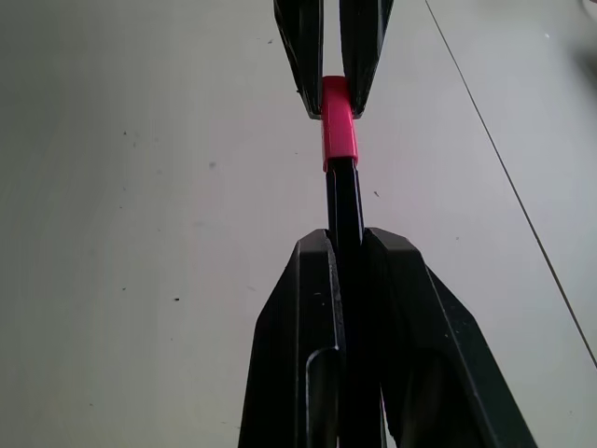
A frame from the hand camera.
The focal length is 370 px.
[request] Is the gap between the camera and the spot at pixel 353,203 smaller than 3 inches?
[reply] no
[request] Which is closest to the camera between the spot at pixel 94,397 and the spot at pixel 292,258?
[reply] the spot at pixel 292,258
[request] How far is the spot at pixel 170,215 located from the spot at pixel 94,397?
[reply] 3.7 inches
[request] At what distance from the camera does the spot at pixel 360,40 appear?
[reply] 4.1 inches
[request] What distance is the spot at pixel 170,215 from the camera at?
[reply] 8.0 inches
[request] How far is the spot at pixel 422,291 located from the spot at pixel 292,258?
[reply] 1.1 inches
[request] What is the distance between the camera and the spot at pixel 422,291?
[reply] 2.6 inches
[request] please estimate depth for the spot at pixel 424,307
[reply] 2.5 inches
